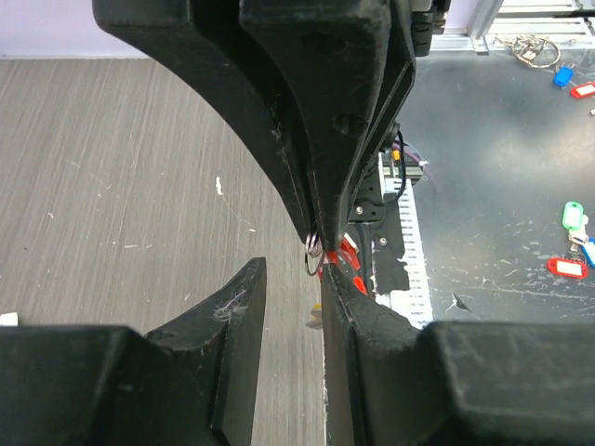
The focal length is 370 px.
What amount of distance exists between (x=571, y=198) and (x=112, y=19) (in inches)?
24.81

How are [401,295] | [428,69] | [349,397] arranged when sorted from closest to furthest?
[349,397] < [401,295] < [428,69]

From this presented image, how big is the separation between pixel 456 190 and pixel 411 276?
0.16m

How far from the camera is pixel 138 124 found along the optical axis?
597 millimetres

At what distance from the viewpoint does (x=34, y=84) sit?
0.64 meters

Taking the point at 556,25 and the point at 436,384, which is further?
the point at 556,25

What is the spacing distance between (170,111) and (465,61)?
528 mm

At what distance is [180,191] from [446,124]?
0.43 meters

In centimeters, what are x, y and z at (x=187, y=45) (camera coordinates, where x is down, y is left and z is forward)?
(-3.4, 2.1, 6.8)

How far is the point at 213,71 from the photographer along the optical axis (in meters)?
0.08

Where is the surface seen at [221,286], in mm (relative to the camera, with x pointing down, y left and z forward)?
(81, 99, 475)

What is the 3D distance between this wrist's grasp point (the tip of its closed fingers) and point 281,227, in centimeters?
36.3

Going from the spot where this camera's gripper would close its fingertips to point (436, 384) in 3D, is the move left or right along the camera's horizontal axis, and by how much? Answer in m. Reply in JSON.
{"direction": "right", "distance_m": 0.016}

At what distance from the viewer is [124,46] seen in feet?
2.22

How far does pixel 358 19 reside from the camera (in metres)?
0.05

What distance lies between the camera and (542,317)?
0.45 meters

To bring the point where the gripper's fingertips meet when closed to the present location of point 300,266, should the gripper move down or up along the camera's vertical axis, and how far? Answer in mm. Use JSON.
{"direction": "down", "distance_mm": 39}

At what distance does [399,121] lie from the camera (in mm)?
593

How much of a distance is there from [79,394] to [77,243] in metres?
0.55

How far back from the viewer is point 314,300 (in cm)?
46.6

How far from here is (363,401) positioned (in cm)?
6.3

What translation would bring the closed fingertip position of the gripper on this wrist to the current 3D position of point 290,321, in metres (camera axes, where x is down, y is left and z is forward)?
(0.104, 0.006, 0.305)

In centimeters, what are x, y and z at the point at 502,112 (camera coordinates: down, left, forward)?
(-18.5, -33.9, 59.7)

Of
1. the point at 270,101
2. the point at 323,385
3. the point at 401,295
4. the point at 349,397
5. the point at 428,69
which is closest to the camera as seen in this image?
the point at 349,397

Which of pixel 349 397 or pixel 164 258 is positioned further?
pixel 164 258

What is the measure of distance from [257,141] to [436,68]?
25.65 inches

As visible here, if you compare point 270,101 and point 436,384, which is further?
point 270,101
